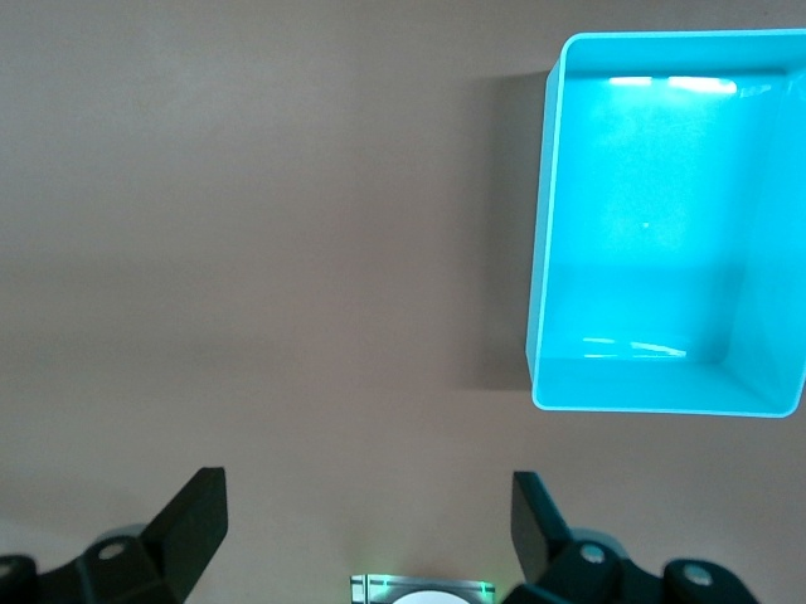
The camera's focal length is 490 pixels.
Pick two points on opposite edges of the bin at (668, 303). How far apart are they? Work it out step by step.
True size ~ 31.9 cm
Opposite edges: (665, 33), (665, 413)
Apparent size = 413 - 33 = 380 px
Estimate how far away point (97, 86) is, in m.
0.501
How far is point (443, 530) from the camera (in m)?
0.631
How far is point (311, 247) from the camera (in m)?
0.534
